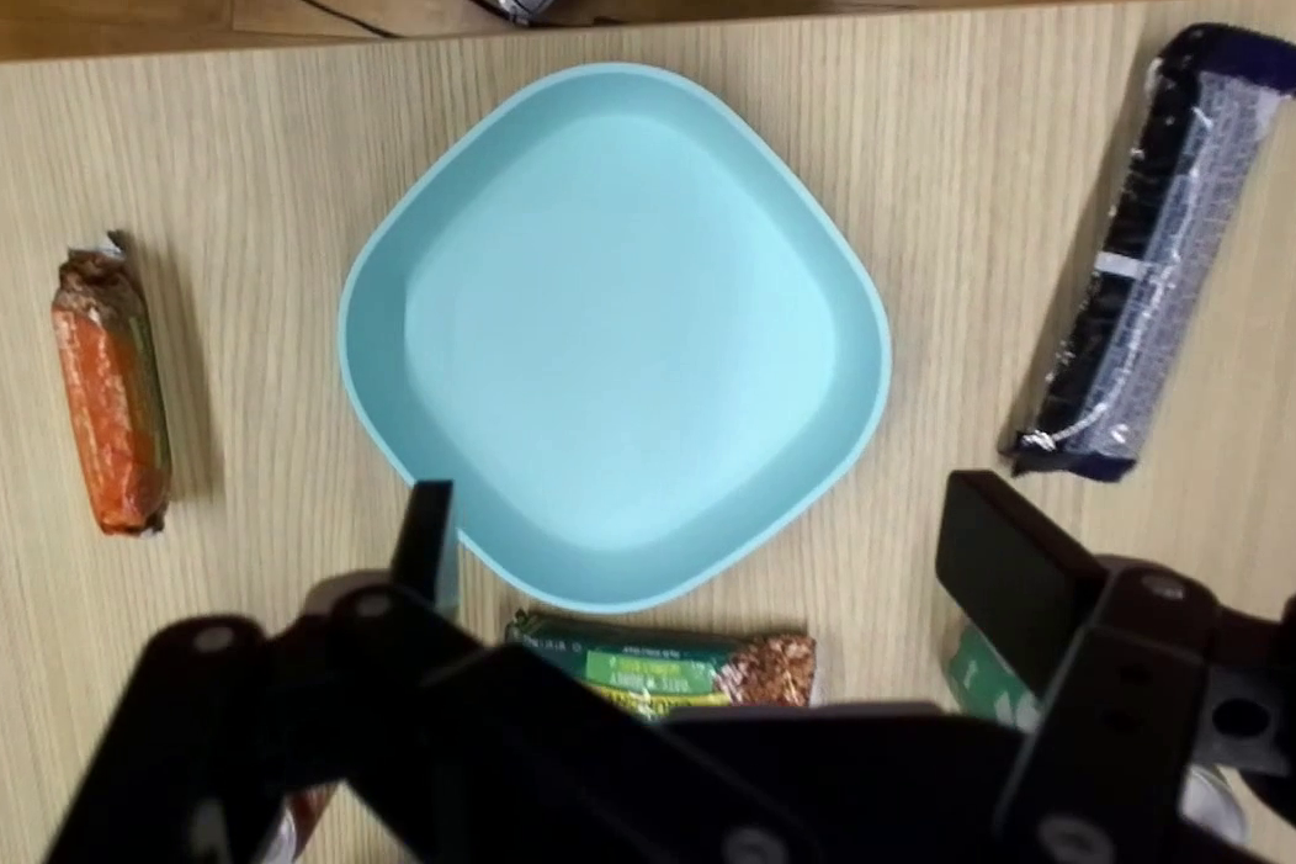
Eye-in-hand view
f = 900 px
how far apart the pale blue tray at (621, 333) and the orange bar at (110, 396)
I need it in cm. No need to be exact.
The distance is about 21 centimeters.

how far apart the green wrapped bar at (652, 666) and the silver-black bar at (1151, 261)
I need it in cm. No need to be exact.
The distance is about 24 centimeters.

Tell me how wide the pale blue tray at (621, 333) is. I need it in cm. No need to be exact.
Somewhere near 19 centimeters.

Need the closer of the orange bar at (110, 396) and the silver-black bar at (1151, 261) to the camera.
It looks like the silver-black bar is nearer.

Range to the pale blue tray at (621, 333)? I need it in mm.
Roughly 364 millimeters.

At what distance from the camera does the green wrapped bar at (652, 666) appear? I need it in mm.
About 373 millimeters.

